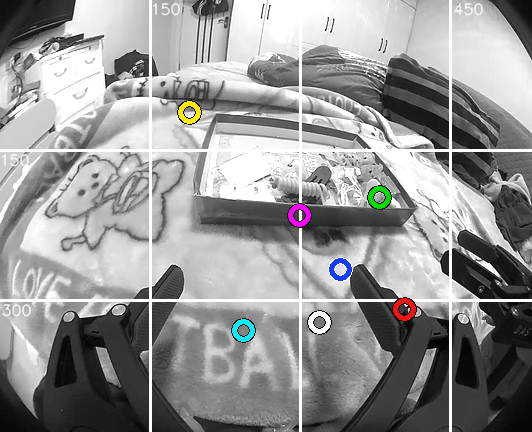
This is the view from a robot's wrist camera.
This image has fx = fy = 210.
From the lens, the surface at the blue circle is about 20.1 cm away.
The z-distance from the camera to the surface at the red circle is 6.5 cm.
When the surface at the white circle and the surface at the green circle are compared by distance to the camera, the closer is the surface at the white circle.
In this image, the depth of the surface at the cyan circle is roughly 13.9 cm.
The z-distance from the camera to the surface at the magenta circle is 21.6 cm.
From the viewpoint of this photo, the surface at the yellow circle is 41.3 cm away.
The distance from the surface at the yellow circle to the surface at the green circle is 42.7 cm.
